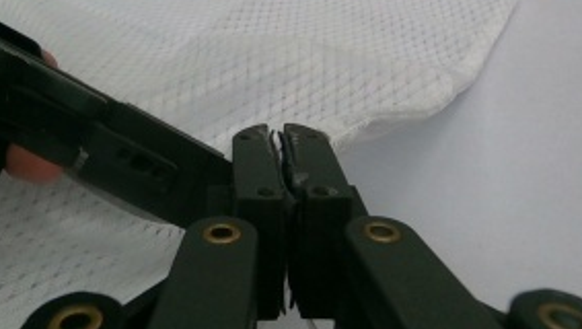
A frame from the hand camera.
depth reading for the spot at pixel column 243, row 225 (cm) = 7.1
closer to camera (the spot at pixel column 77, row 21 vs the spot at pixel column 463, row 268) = spot at pixel column 463, row 268
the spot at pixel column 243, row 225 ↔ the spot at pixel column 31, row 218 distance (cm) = 13.9
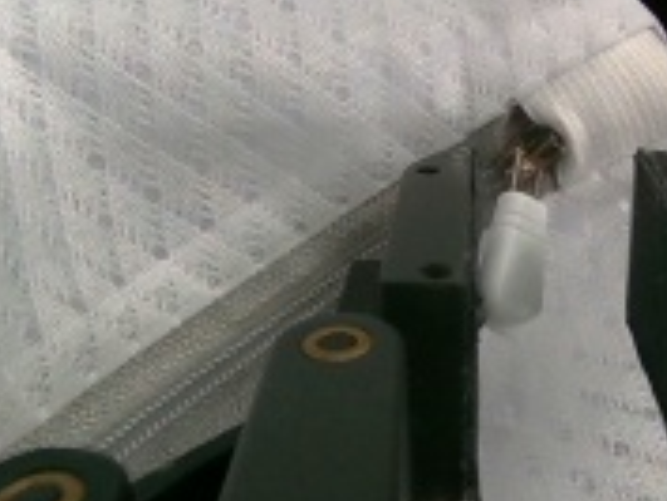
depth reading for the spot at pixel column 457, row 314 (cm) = 7.6
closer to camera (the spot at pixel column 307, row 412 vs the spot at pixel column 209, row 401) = spot at pixel column 307, row 412
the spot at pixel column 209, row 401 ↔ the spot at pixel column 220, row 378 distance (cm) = 0.3
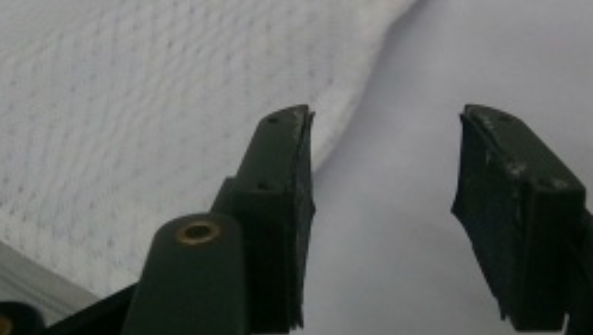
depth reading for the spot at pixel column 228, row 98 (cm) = 17.4
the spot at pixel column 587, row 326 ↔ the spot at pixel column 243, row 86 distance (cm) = 13.2
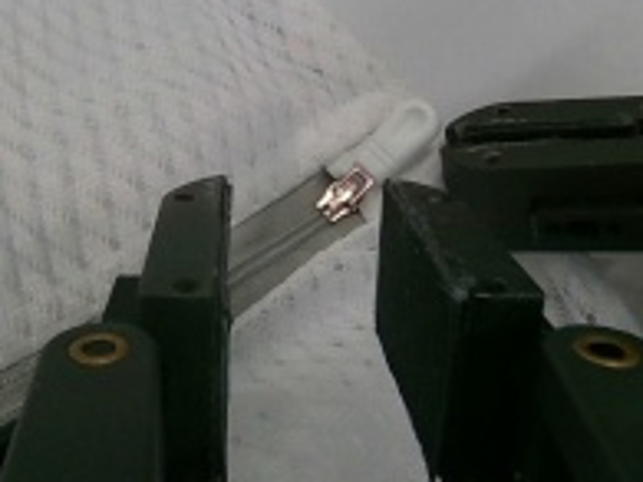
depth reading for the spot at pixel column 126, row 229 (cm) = 12.9
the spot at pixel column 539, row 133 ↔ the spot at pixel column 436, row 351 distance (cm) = 8.4
